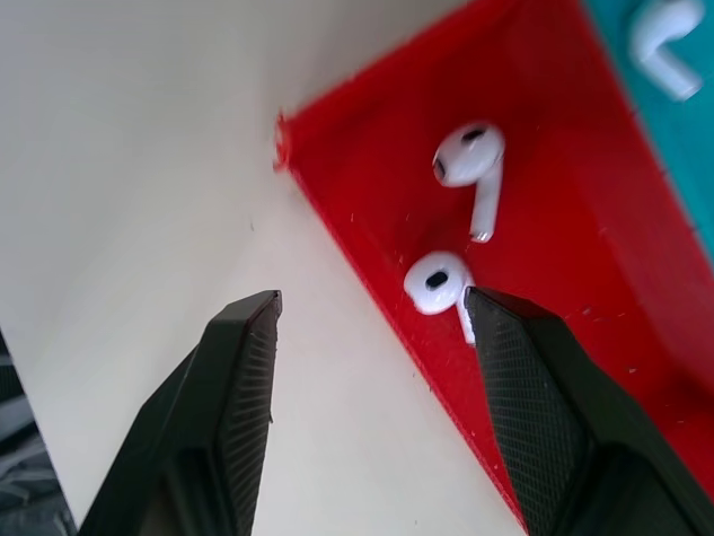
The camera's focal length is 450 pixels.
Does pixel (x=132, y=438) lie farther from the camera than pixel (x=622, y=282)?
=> nope
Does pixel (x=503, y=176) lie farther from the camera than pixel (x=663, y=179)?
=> yep
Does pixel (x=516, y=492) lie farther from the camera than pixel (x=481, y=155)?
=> nope
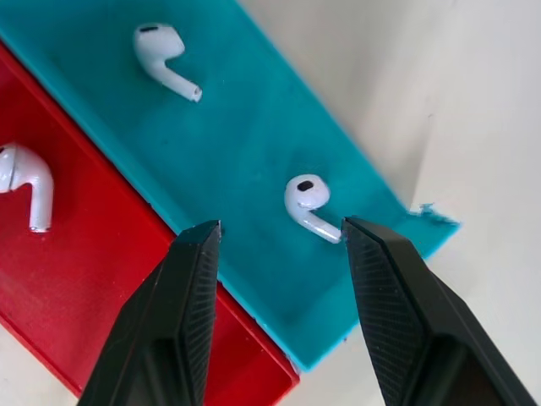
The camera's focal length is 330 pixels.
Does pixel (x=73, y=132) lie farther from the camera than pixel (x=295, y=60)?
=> nope
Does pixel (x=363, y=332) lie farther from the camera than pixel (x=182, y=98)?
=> nope
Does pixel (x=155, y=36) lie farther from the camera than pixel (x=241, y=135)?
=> nope
